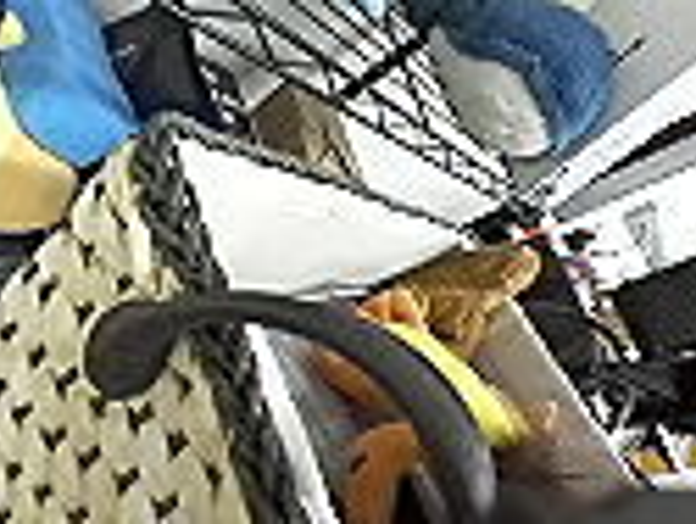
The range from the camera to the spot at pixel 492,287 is 17.3 inches.
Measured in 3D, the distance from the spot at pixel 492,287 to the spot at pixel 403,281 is 3.1 inches.
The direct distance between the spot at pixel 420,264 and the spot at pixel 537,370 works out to 5.4 inches.
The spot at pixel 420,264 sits 18.4 inches from the camera.
